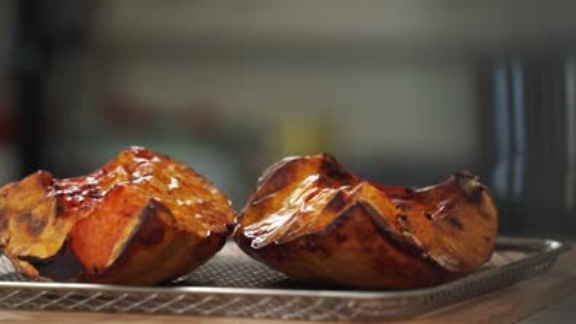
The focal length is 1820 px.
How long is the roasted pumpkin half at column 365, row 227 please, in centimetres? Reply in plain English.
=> At full length, the roasted pumpkin half at column 365, row 227 measures close to 13.5 centimetres.
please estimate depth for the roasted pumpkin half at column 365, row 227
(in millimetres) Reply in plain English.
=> The estimated depth of the roasted pumpkin half at column 365, row 227 from the camera is 921 millimetres.
